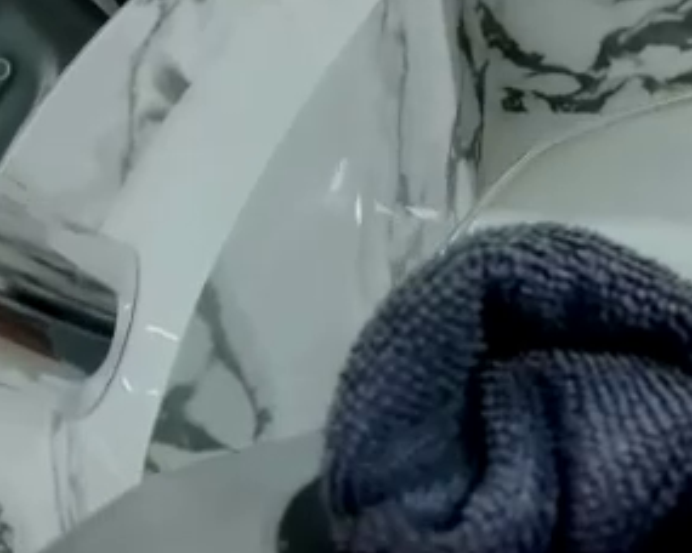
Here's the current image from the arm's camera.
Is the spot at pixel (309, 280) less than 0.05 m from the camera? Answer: Nope
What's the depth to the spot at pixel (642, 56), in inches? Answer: 4.8 in
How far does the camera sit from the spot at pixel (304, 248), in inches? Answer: 4.3 in
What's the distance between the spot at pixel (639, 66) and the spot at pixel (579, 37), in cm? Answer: 3.9 cm
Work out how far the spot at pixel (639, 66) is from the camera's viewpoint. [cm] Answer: 12.8 cm
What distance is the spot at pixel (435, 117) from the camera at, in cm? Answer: 15.0 cm
